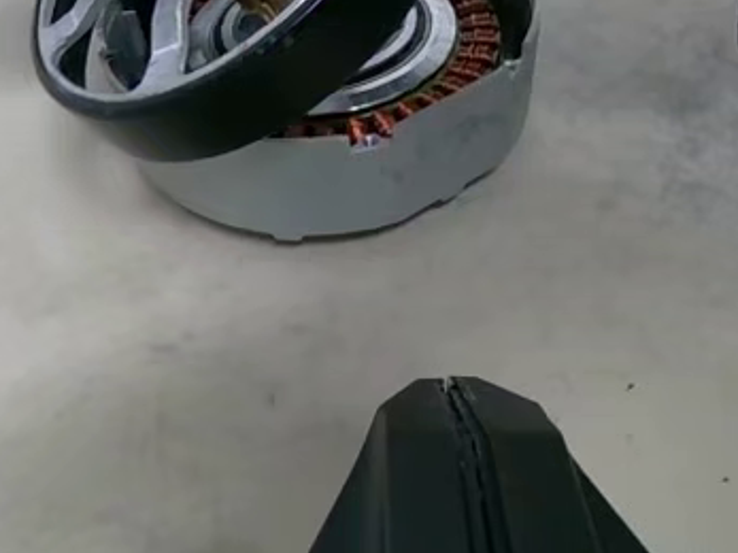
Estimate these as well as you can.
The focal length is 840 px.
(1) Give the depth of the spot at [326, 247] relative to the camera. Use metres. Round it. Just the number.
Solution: 0.17
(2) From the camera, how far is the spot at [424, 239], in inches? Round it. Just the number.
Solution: 7
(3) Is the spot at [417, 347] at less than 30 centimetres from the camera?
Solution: Yes.
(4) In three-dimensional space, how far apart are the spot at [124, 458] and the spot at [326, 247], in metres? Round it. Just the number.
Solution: 0.06
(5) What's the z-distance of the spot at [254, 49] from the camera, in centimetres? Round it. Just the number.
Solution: 13
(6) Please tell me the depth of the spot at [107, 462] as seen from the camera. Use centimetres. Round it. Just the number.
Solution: 14
